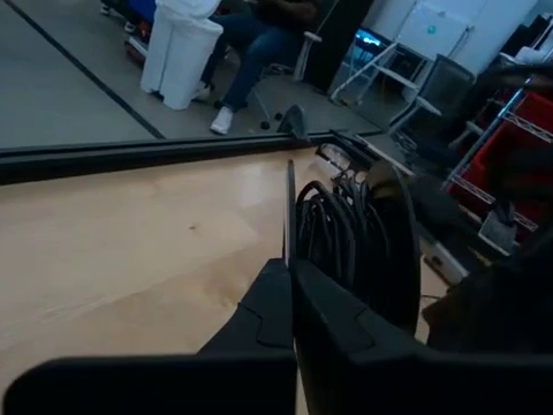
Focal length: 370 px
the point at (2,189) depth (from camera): 10.2in.
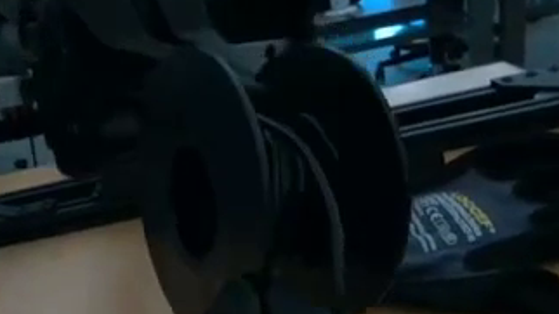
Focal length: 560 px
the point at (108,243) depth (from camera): 16.4in.
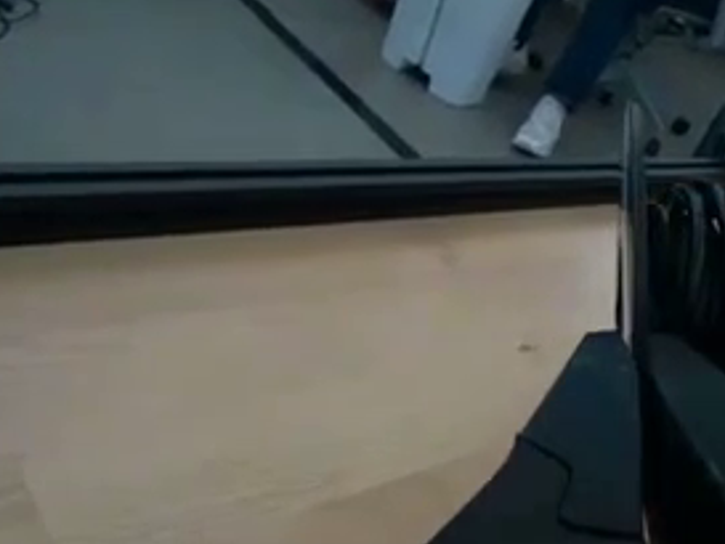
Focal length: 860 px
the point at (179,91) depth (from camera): 87.0in.
